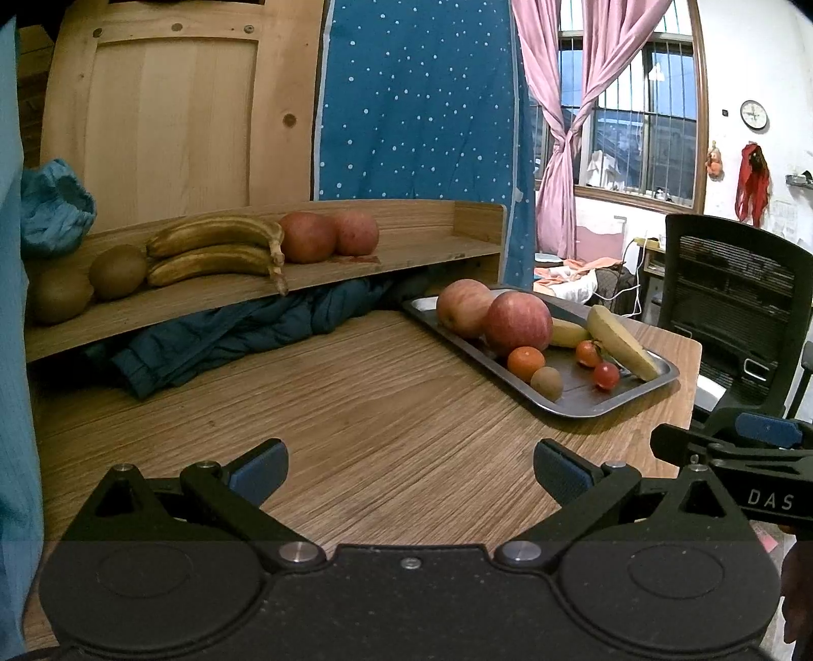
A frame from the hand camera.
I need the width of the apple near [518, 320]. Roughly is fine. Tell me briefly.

Roughly 6 centimetres.

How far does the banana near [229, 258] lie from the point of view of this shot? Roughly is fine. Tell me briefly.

36 centimetres from the camera.

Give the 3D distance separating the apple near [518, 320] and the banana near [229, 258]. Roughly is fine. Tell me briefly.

Estimated: 29 centimetres.

